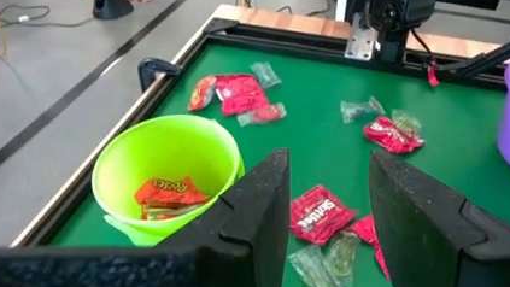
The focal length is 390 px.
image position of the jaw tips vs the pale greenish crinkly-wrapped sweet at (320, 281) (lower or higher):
higher
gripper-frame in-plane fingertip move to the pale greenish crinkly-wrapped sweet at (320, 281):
right 0.6 in and down 10.8 in
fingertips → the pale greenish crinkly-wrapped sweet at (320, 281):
14.2 in
